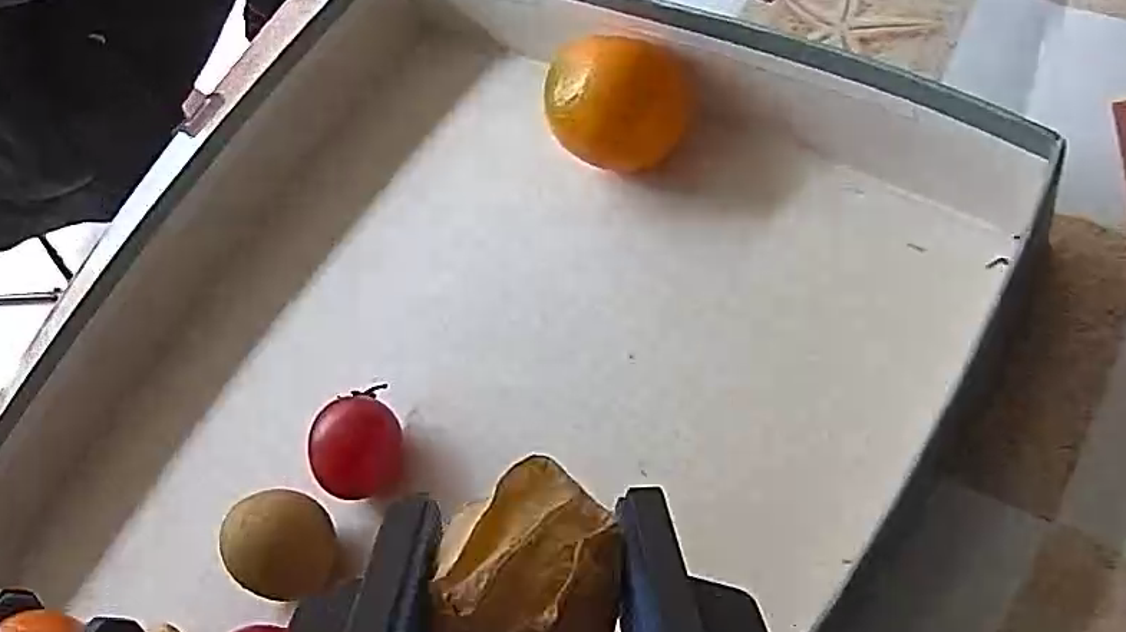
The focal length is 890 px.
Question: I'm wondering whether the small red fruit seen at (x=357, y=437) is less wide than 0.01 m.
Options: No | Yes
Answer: No

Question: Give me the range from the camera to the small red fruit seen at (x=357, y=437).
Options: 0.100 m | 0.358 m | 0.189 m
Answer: 0.189 m

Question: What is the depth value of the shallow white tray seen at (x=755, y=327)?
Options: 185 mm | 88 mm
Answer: 185 mm

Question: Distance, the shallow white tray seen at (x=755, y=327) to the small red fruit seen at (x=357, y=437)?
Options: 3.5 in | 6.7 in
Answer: 3.5 in

